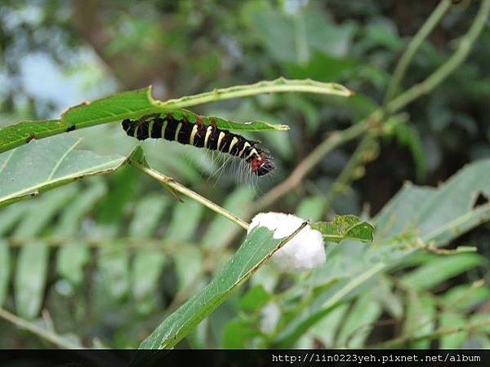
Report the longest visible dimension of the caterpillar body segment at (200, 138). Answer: Estimated 45 mm.
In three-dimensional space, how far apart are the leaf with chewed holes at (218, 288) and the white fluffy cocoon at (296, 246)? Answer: Estimated: 33 mm.
